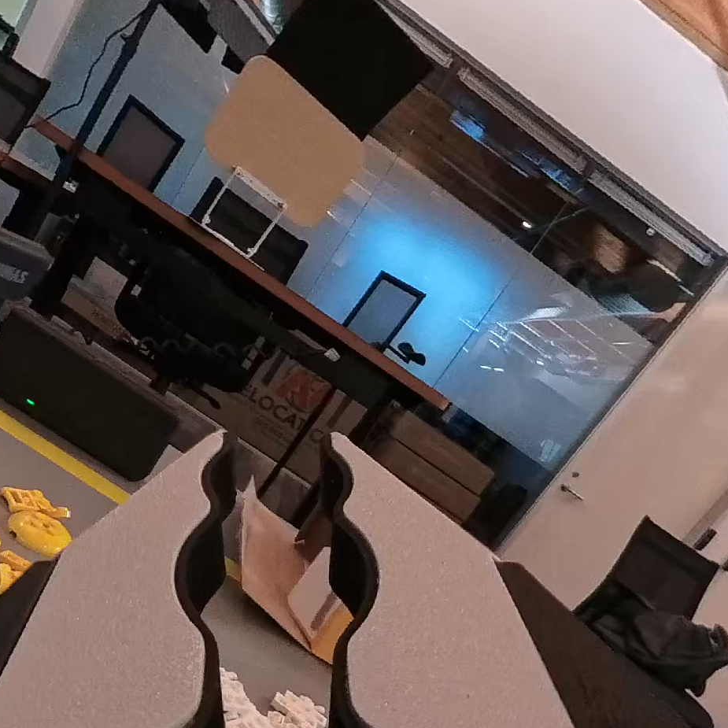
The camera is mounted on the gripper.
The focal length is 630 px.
distance camera the surface at (x=229, y=700)
No need to be exact. Say it as you would aloud. twenty-four centimetres
What's the camera depth reading for the surface at (x=448, y=284)? No need to be exact. Say it as you would aloud. three hundred ninety-seven centimetres
How far into the scene is the surface at (x=532, y=337), counting from the camera? No need to be exact. Say it as you would aloud. four hundred three centimetres
Do you think the surface at (x=41, y=270) or the surface at (x=375, y=497) is closer to the camera? the surface at (x=375, y=497)
Which is farther away in this picture, the surface at (x=86, y=204) or the surface at (x=100, y=441)? the surface at (x=86, y=204)
How far from the surface at (x=86, y=204) is the surface at (x=100, y=441)? No need to be exact. Say it as you would aloud. one hundred thirty-seven centimetres
